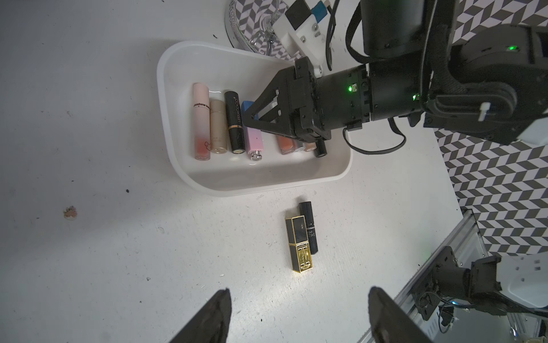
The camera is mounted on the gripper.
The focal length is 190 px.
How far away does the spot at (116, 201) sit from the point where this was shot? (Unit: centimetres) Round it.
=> 21 centimetres.
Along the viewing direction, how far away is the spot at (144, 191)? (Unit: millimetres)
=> 226 millimetres.
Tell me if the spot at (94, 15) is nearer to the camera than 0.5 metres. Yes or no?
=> Yes.
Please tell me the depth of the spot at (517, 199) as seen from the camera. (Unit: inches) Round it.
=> 21 inches.
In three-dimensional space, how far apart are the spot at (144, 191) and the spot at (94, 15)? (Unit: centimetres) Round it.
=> 21 centimetres.
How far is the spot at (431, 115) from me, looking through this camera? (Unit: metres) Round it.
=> 0.18 metres.
